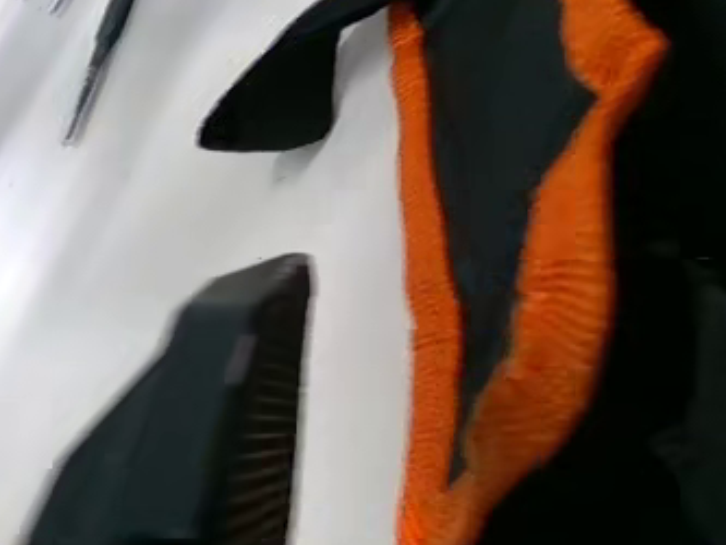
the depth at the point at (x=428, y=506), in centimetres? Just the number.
11.3
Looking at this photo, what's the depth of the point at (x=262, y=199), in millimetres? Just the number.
194
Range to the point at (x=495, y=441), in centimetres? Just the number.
9.3
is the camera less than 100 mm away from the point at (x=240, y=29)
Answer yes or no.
No.
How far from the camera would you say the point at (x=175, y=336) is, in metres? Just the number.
0.076
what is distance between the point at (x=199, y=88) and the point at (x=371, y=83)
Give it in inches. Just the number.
2.5
